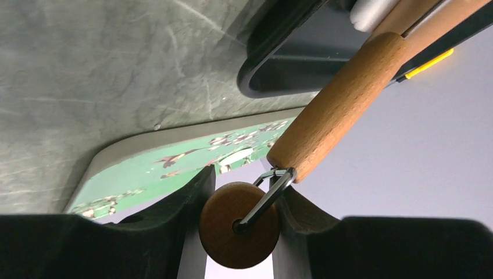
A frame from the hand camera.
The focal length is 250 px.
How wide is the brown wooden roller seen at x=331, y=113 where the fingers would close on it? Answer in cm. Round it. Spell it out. Two centimetres
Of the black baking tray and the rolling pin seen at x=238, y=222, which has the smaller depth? The rolling pin
